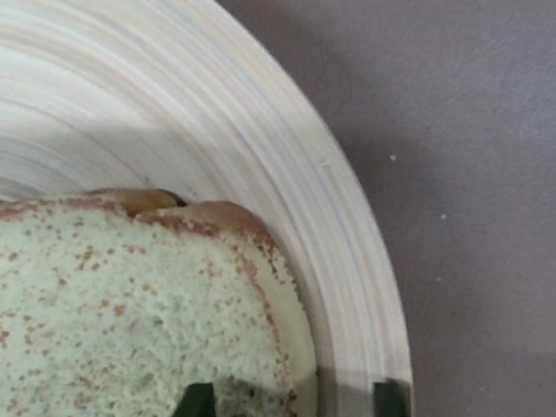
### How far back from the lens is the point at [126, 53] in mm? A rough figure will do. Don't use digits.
One hundred sixty-eight millimetres

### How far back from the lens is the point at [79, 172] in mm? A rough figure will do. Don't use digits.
One hundred ninety-one millimetres

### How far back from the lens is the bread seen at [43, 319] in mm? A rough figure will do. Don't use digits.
One hundred seventy millimetres

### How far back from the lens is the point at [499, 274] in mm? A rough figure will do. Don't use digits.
One hundred eighty-one millimetres

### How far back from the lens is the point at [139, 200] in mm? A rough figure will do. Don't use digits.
One hundred sixty-seven millimetres

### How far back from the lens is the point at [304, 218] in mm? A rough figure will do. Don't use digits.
One hundred fifty-eight millimetres

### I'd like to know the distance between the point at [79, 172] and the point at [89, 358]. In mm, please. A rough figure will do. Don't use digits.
Fifty-eight millimetres

